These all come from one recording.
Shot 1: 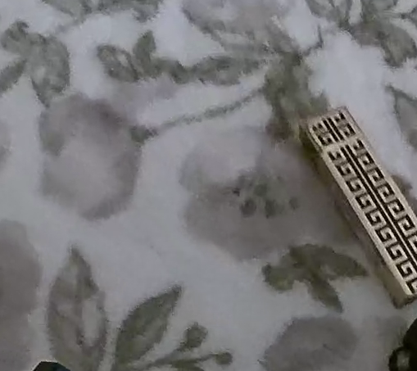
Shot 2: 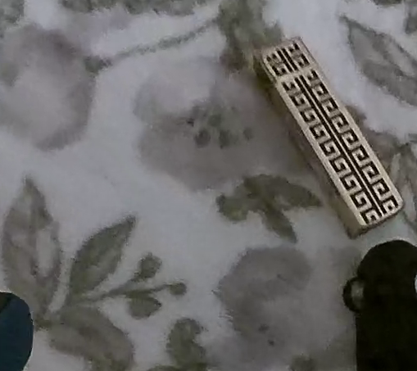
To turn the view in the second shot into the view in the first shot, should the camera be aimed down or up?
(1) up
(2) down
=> (1)
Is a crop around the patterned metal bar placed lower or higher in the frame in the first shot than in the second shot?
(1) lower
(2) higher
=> (1)
